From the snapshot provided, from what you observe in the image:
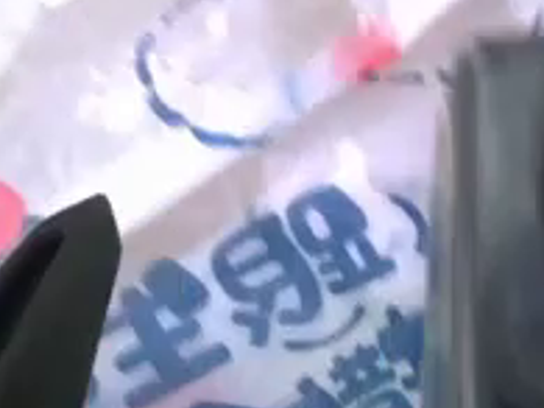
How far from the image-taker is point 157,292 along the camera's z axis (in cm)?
15.4

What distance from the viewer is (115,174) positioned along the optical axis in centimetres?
16.4

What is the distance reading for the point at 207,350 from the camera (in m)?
0.151

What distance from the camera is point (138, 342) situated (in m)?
0.153

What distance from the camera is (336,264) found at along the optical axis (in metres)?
0.147

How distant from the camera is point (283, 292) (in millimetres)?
148

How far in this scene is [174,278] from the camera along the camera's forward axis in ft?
0.507
